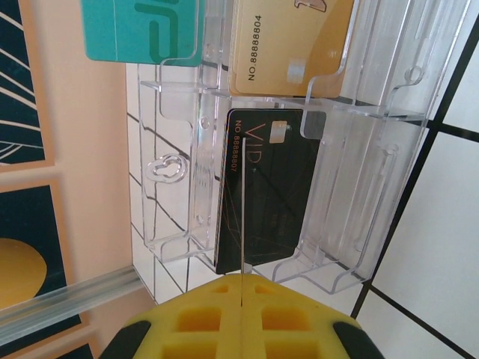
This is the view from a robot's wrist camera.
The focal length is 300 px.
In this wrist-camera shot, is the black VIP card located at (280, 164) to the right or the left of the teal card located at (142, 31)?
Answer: right
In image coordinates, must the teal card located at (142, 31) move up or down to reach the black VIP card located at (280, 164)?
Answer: down
